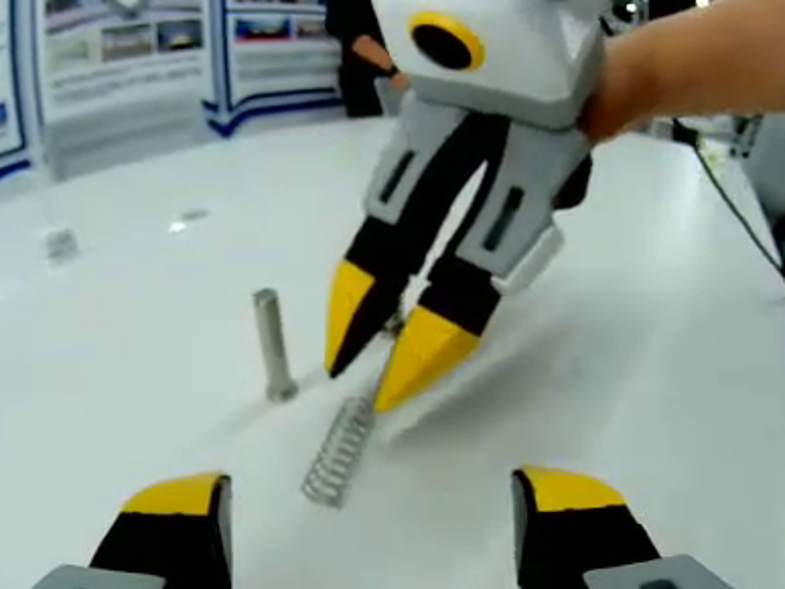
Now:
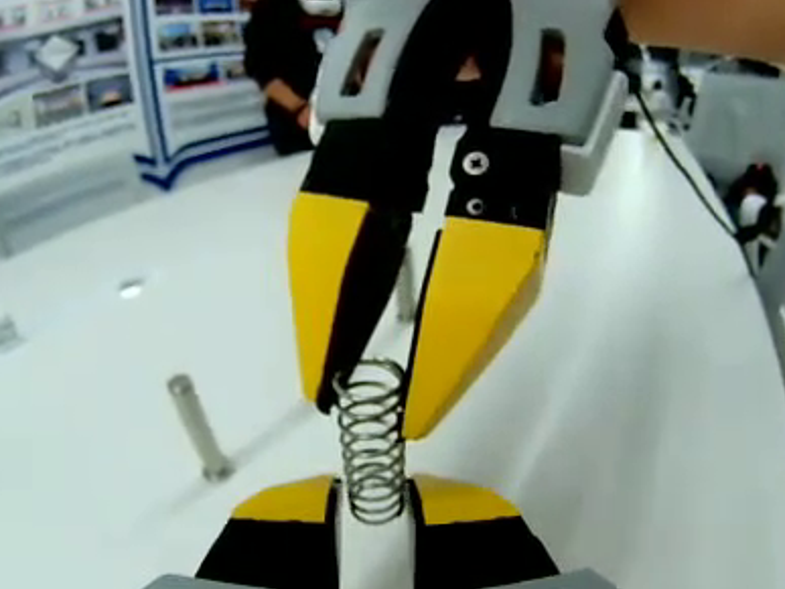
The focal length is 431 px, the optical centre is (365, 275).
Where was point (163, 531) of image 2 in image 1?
[217, 443]
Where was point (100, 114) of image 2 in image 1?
[168, 56]
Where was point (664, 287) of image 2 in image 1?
[705, 297]
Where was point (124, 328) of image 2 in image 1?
[187, 255]
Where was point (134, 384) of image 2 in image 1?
[196, 307]
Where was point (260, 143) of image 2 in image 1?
[327, 103]
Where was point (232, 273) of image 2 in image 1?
[298, 219]
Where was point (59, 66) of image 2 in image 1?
[132, 4]
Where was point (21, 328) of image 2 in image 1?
[80, 242]
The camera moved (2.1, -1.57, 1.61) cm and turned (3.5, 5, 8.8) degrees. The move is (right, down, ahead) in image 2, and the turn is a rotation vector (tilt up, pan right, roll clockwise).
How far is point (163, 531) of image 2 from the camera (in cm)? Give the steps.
Same point in image 1: (217, 443)
Lens distortion: too large to triangulate
Depth: about 15.5 cm
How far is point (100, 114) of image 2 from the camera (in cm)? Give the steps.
Same point in image 1: (168, 56)
Lens distortion: too large to triangulate
Depth: about 172.4 cm
